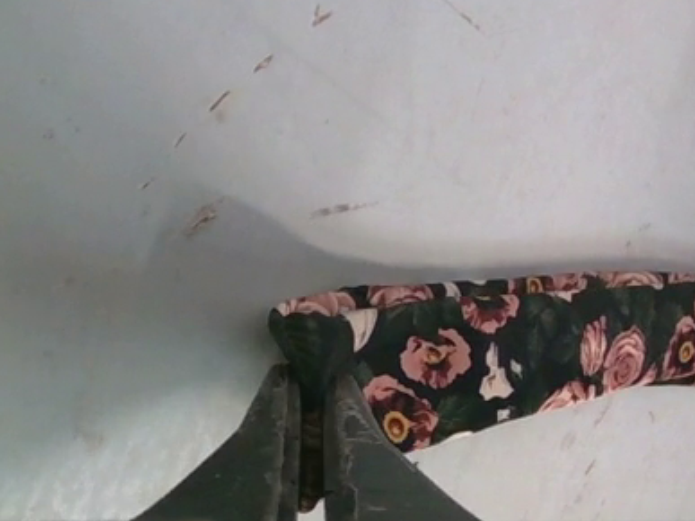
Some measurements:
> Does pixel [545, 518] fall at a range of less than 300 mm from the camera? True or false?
true
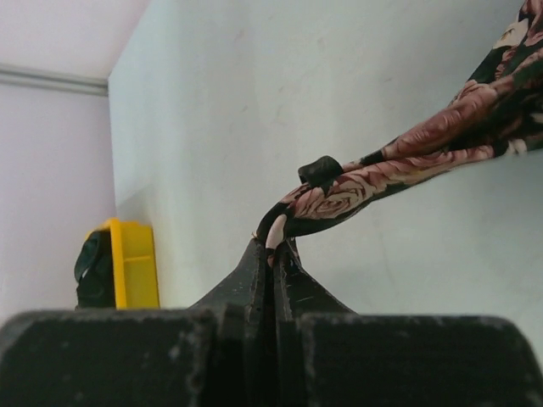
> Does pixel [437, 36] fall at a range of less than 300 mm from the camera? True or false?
true
